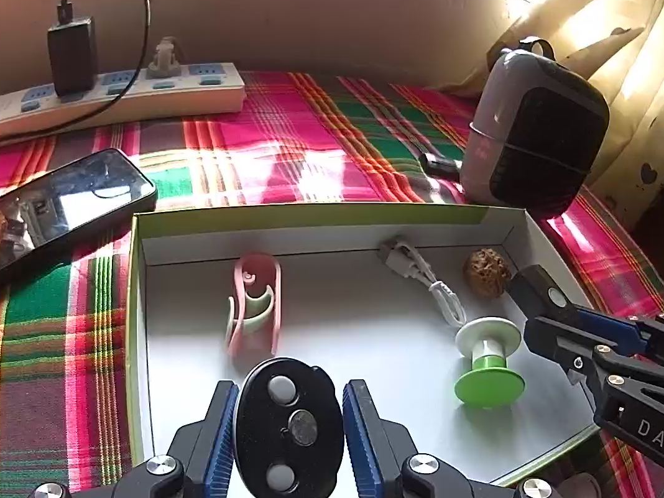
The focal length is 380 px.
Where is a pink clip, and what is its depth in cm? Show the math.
Location: (253, 313)
Edge pixels: (229, 303), (280, 307)
Size in pixels = sqrt((280 - 229)^2 + (307 - 303)^2) = 51 px
Real size: about 2.2 cm
Distance = focal length * real size / size in pixels = 380 * 2.2 / 51 = 16.4 cm
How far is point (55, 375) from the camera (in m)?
0.145
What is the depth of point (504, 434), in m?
0.157
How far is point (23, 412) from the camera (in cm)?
13.1
